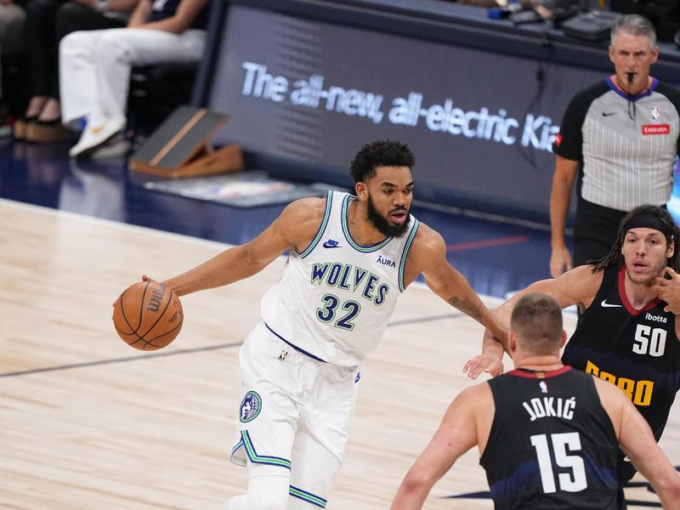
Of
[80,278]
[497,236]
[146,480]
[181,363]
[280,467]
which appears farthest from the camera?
[497,236]

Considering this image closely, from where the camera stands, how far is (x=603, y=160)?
14695 mm

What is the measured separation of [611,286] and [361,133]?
583 inches

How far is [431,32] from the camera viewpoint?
25172mm

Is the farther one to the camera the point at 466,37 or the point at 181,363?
the point at 466,37

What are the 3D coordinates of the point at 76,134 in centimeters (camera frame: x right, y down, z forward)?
(-290, -133, 3039)

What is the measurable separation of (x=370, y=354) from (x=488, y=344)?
6.51 metres

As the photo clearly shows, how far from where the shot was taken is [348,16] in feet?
84.9

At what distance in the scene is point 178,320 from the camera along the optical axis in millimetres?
11531

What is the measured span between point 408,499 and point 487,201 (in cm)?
1667

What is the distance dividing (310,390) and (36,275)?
9116 mm

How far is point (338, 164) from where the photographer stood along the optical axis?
26266 millimetres

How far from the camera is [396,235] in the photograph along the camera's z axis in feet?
35.6

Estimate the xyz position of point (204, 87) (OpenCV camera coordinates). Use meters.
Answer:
(-1.37, -1.69, 27.73)

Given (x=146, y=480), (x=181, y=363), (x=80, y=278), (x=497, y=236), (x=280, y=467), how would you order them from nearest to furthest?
(x=280, y=467), (x=146, y=480), (x=181, y=363), (x=80, y=278), (x=497, y=236)

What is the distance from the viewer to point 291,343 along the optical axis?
436 inches

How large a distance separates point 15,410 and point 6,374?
1133mm

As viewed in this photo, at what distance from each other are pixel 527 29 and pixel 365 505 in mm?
11761

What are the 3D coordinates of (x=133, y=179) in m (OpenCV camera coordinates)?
(-1.99, -0.73, 26.61)

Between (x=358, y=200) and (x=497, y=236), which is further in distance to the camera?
(x=497, y=236)

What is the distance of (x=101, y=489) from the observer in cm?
1277

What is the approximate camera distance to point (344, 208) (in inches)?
434
